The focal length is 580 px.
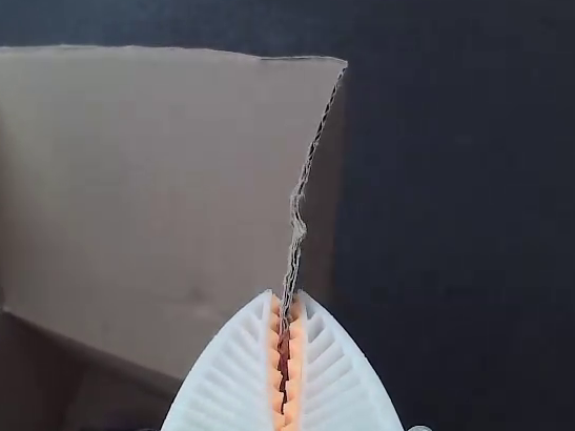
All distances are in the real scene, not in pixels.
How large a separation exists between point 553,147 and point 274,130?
24.1cm

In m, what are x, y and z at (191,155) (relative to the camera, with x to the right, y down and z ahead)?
(-0.034, -0.022, 0.206)

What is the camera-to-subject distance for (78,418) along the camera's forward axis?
1.032 ft

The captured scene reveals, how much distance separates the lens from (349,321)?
1.040ft

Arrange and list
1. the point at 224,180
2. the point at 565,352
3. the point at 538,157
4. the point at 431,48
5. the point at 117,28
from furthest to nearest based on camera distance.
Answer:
the point at 117,28 → the point at 431,48 → the point at 538,157 → the point at 565,352 → the point at 224,180

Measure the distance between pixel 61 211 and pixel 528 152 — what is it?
0.286 meters

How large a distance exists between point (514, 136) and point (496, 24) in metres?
0.122

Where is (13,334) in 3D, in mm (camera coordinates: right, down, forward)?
(-142, 62, 264)

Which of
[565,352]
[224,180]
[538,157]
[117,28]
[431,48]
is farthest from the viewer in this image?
[117,28]

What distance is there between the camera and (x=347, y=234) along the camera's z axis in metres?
0.348

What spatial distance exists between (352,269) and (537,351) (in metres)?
0.121

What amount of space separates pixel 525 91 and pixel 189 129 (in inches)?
10.99

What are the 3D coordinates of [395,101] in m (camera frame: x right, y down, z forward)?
(0.077, -0.081, 0.398)

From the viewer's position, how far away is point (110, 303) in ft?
0.781

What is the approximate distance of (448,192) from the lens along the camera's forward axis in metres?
0.349

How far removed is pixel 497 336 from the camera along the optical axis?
292 mm

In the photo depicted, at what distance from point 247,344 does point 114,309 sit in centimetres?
12.7

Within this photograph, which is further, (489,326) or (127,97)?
(489,326)

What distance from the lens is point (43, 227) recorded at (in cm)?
23.6

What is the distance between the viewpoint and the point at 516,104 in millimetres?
375

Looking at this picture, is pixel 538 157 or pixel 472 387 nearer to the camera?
pixel 472 387

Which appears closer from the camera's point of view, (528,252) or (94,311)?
(94,311)

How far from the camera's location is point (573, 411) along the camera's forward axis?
0.844ft
